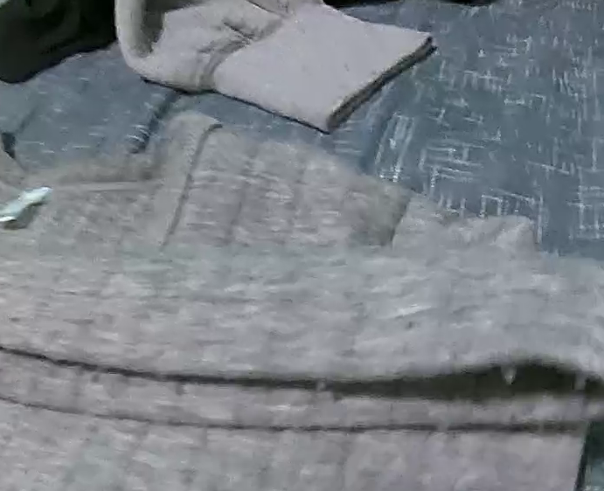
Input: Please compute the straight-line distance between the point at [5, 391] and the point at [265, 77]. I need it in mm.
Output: Roughly 159 millimetres in a straight line.
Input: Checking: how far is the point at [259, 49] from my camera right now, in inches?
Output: About 9.5 inches from the camera.
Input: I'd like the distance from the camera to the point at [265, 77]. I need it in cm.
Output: Approximately 22.7 centimetres.
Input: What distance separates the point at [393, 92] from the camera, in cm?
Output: I'd say 21.3 centimetres.
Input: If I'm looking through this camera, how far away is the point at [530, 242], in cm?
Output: It's about 14.5 centimetres away.
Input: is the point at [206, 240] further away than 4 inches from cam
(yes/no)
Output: Yes.
